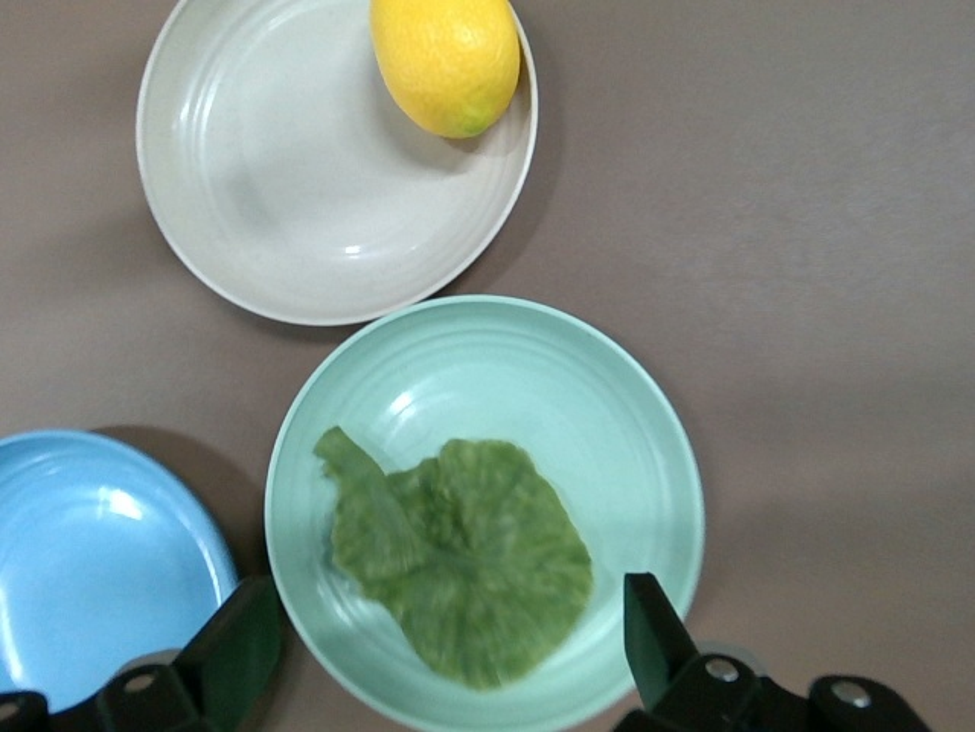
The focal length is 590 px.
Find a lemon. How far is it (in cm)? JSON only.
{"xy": [448, 54], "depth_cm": 23.4}
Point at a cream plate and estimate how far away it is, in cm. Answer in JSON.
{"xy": [299, 194], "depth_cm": 29.6}
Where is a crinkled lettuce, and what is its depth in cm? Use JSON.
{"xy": [465, 542], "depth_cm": 26.8}
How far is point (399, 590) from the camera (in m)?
0.27
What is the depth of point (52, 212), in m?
0.32
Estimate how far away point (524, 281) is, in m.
0.29
